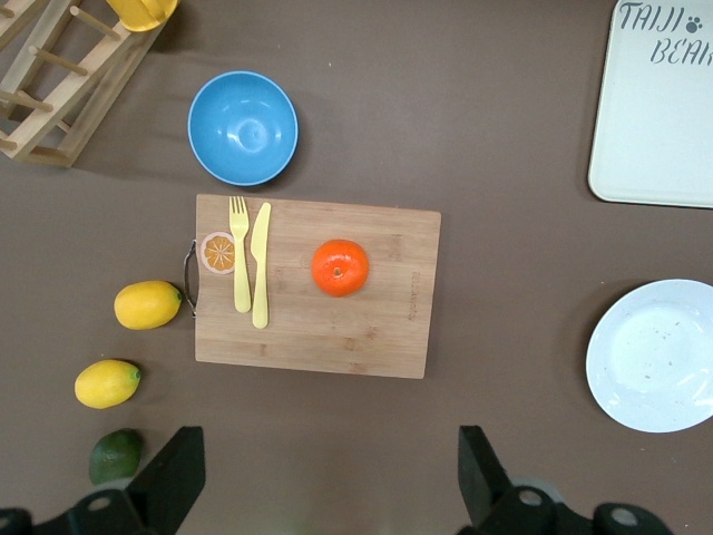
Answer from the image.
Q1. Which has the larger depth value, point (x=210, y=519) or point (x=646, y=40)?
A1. point (x=210, y=519)

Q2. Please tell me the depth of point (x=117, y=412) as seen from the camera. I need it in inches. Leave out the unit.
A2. 25.1

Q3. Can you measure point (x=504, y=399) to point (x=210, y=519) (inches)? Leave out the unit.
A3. 19.2

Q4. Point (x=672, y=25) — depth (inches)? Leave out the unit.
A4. 21.6

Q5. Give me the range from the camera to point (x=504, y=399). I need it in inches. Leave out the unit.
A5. 24.9

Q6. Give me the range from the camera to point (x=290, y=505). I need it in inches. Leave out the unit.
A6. 26.0

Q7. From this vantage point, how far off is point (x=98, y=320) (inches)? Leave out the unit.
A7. 24.3

